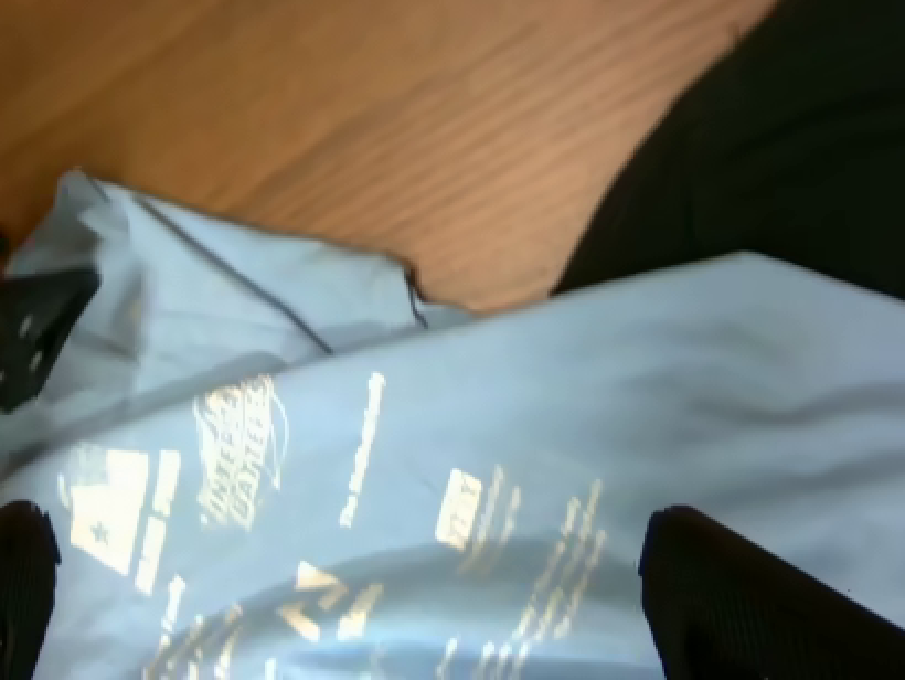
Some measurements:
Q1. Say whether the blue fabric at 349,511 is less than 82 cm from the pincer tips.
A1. yes

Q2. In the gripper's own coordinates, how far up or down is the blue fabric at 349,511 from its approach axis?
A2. down 21.8 cm

